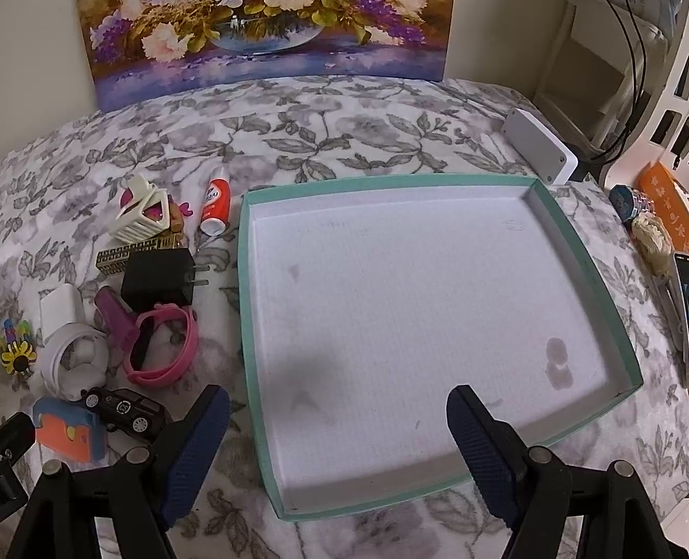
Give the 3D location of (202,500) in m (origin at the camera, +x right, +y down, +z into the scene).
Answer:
(-0.087, 0.135, 0.153)

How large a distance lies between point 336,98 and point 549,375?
1.290 feet

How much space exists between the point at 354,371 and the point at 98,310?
8.49 inches

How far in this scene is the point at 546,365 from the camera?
0.689ft

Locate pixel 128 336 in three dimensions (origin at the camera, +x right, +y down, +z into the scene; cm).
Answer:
(-14.4, 3.6, 18.1)

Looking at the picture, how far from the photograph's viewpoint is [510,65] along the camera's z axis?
48.4 centimetres

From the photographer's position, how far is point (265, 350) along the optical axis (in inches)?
8.20

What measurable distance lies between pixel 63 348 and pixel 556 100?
0.825 meters

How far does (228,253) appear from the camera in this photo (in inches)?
9.91

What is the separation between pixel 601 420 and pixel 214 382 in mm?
303

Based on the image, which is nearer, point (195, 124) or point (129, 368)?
point (129, 368)

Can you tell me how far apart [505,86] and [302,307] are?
2.053ft

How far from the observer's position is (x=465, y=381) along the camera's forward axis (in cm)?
20.3

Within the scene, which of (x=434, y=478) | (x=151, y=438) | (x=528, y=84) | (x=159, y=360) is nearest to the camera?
(x=151, y=438)

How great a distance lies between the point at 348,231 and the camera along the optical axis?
0.265 meters

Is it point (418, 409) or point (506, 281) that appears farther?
point (506, 281)

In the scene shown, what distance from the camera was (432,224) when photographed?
275 mm

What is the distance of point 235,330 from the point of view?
217 mm

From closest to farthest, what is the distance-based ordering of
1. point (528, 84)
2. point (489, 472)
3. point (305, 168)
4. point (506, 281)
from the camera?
point (489, 472), point (506, 281), point (305, 168), point (528, 84)

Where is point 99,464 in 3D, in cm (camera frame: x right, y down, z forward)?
(-17.3, 12.7, 15.3)

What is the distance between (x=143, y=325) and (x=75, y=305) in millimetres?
77

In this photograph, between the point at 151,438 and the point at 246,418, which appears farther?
the point at 246,418

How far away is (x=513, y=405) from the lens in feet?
0.636
